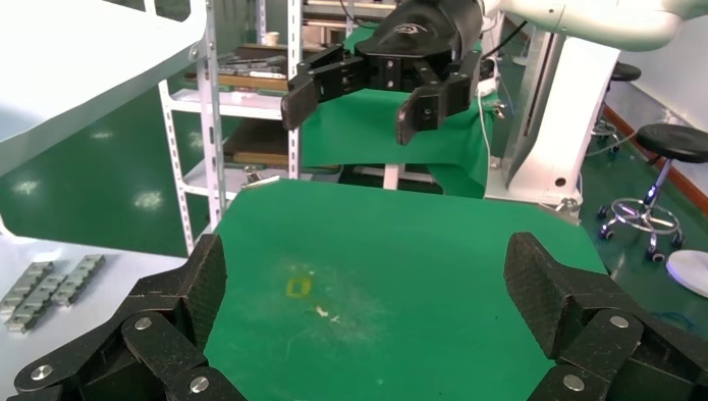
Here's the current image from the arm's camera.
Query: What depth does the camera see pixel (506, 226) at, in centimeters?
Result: I'd estimate 74.0 cm.
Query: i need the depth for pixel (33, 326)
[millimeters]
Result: It's about 625 mm away.
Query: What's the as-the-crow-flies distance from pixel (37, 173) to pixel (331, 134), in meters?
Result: Roughly 1.930 m.
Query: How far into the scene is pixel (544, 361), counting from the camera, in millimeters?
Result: 509 mm or so.
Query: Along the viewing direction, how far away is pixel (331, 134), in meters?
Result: Approximately 1.389 m.
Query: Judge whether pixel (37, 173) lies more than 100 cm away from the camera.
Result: yes
